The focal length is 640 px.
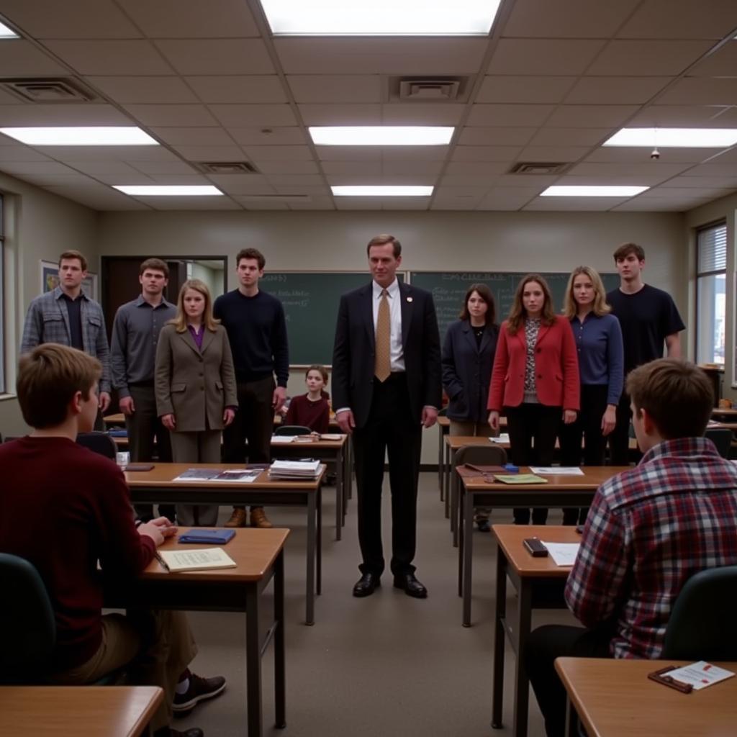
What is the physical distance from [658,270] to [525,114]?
13.2 feet

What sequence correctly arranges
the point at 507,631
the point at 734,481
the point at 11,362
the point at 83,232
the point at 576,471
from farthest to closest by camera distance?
1. the point at 83,232
2. the point at 11,362
3. the point at 576,471
4. the point at 507,631
5. the point at 734,481

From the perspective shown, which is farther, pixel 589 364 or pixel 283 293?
pixel 283 293

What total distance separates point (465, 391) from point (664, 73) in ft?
7.38

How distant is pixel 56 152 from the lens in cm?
514

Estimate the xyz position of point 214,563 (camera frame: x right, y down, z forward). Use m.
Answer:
(-0.42, 0.53, 1.77)

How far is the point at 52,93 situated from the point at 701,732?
4.35 m

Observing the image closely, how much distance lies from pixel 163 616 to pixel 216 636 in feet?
3.57

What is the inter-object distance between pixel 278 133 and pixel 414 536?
3018 mm

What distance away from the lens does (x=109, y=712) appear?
1.12m

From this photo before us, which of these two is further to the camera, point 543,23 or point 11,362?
point 11,362

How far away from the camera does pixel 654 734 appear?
1044mm

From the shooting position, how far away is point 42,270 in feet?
20.7

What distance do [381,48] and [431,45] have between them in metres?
0.25

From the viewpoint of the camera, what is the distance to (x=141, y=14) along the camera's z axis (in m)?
2.92

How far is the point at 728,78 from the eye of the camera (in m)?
3.61

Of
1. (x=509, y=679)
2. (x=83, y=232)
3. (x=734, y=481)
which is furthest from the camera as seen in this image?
(x=83, y=232)

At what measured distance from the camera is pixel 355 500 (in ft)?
18.5

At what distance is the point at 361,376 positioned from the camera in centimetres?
323

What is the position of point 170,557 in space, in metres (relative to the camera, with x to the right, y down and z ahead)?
(-0.56, 0.53, 1.80)

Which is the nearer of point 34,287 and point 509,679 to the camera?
point 509,679

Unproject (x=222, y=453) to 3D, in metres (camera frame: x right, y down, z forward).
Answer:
(-1.01, 0.59, 4.45)

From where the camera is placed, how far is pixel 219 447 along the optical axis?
3.88m
